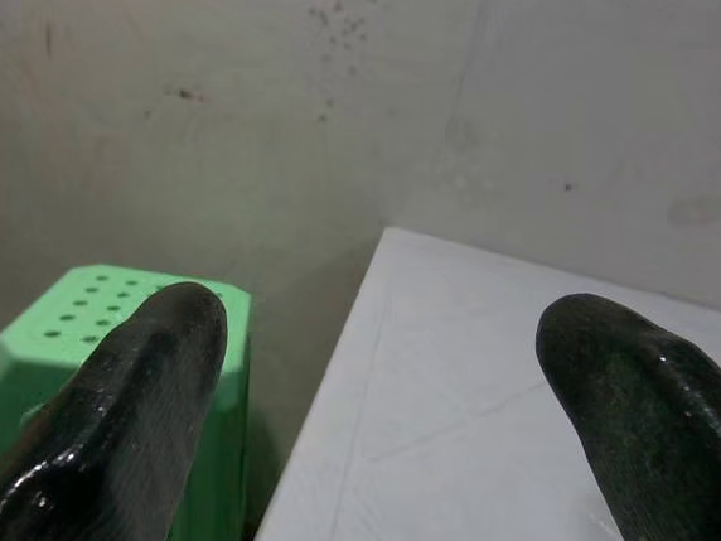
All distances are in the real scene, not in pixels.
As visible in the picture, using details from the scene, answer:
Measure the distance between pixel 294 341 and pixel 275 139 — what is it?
34.1 cm

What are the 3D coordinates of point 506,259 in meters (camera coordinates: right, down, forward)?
(0.232, -0.018, 0.822)

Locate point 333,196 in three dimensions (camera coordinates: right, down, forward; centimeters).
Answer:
(-4.3, -11.9, 82.2)

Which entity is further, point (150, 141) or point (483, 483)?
point (150, 141)

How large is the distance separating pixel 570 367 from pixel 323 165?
74.7 cm

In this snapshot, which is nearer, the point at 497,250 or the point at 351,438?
the point at 351,438

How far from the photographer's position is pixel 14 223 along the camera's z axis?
885 mm

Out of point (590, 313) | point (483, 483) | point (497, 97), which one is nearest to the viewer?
point (590, 313)

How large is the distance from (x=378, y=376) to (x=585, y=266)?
62.6cm

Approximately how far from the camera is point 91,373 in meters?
0.065

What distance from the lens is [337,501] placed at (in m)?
0.227

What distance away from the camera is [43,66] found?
0.808 meters

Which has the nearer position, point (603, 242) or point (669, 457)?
point (669, 457)

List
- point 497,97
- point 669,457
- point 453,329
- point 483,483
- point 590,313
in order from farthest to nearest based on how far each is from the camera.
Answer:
1. point 497,97
2. point 453,329
3. point 483,483
4. point 590,313
5. point 669,457

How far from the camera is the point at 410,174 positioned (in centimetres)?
81.2

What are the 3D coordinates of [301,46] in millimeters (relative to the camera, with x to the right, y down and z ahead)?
(-88, -338, 768)

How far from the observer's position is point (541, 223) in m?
0.838

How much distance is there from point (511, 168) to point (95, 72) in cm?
68.0

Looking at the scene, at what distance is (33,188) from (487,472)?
0.897 m

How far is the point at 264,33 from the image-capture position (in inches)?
30.36

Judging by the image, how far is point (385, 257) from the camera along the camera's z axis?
0.653m

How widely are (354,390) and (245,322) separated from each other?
0.419 metres

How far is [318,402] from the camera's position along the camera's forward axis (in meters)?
0.295
